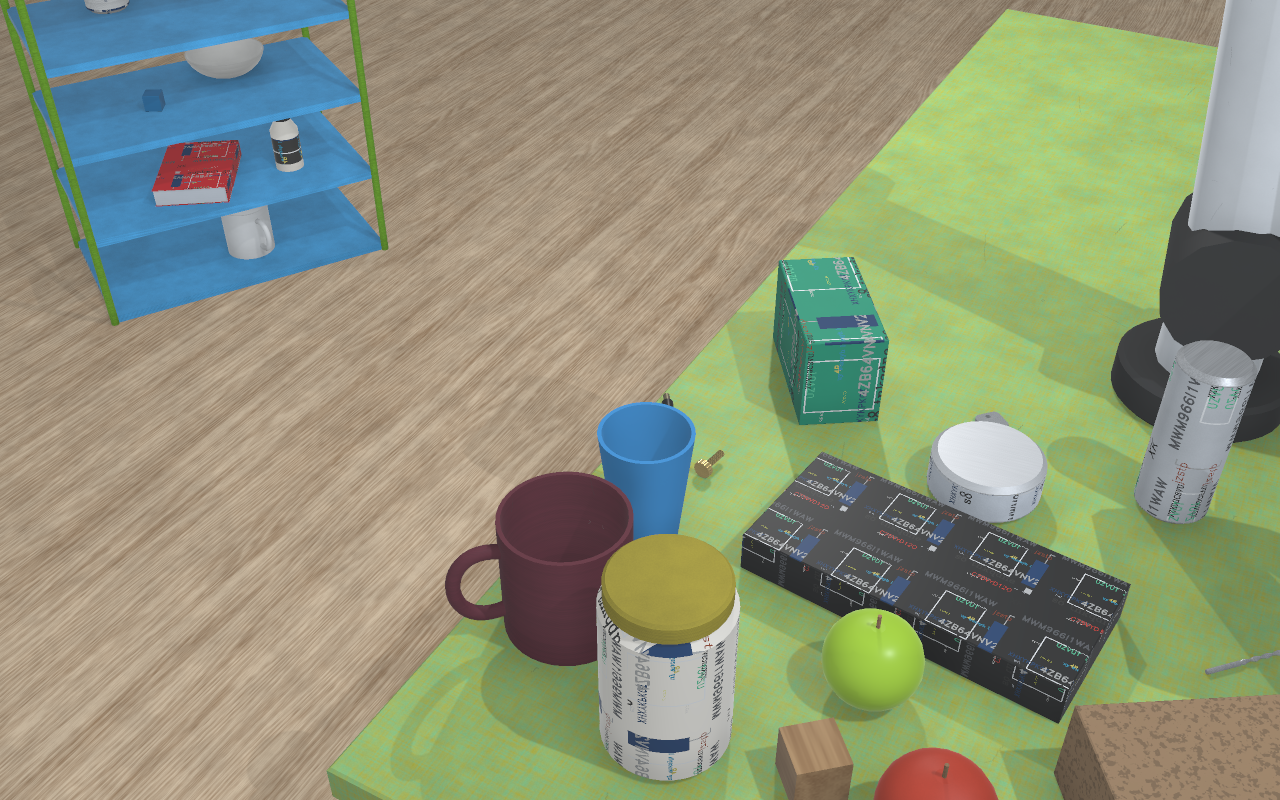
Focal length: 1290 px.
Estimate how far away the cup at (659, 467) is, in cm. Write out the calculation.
Physical span ≈ 6.0 cm
Edge pixels: (604, 475), (690, 463)
Apparent span = √((690 - 604)² + (475 - 463)²) = 87 px
Depth = focal length · physical span / apparent span = 1290 · 6.0 / 87 = 89.0 cm
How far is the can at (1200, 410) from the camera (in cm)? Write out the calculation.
Physical span ≈ 13.9 cm
Edge pixels: (1164, 521), (1223, 343)
Apparent span = √((1223 - 1164)² + (521 - 343)²) = 188 px
Depth = focal length · physical span / apparent span = 1290 · 13.9 / 188 = 95.4 cm
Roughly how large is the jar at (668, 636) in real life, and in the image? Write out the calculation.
Physical span ≈ 14.8 cm
Edge pixels: (668, 534), (668, 779)
Apparent span = 779 - 534 = 245 px
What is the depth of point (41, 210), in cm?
264.4
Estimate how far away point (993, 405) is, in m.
1.066
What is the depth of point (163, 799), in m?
1.524
